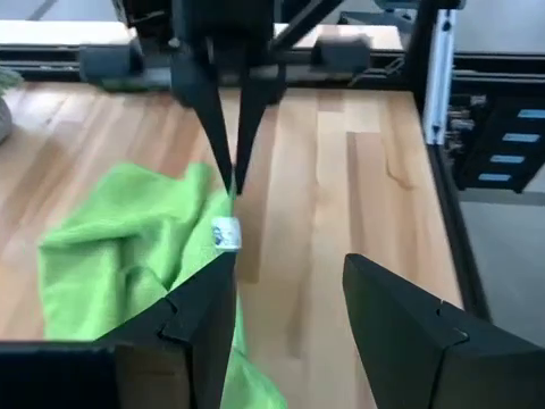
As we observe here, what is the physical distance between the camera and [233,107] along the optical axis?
0.487m

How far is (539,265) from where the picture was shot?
1230 mm

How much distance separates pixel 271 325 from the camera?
313 mm

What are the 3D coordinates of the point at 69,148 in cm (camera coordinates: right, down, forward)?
(-25.6, -7.1, 45.6)

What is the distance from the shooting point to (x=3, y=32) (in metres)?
0.620

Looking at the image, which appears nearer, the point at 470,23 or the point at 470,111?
the point at 470,111

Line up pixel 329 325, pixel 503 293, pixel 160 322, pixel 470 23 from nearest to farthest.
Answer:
pixel 160 322
pixel 329 325
pixel 503 293
pixel 470 23

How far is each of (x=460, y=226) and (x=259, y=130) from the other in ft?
0.837

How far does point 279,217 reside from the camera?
0.383 m

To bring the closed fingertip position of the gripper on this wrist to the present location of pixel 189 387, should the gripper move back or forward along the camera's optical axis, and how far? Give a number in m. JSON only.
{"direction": "back", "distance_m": 0.054}

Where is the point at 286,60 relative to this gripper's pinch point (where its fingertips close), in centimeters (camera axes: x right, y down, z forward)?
(0.1, -11.1, 12.4)

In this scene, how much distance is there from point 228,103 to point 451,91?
305mm

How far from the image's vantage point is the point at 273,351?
0.300 m

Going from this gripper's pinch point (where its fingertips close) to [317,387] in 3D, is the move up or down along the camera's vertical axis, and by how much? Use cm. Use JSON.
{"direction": "down", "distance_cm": 12.2}

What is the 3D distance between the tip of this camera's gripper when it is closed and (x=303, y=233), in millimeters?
262

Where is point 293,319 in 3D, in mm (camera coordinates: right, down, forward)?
(18, 99, 316)

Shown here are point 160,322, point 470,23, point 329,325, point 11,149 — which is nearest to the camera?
point 160,322

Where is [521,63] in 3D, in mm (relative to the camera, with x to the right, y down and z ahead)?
(343, -195, 510)

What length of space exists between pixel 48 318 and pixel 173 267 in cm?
11.6

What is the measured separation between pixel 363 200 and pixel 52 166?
1.207 feet

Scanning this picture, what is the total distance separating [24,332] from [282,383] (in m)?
0.227

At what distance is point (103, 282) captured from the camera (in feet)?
1.103

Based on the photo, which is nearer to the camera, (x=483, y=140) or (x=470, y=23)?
(x=483, y=140)

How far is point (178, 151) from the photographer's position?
0.448 m

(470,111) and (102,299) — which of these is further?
(470,111)

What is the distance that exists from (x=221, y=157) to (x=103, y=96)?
0.358 meters

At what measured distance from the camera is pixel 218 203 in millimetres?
389
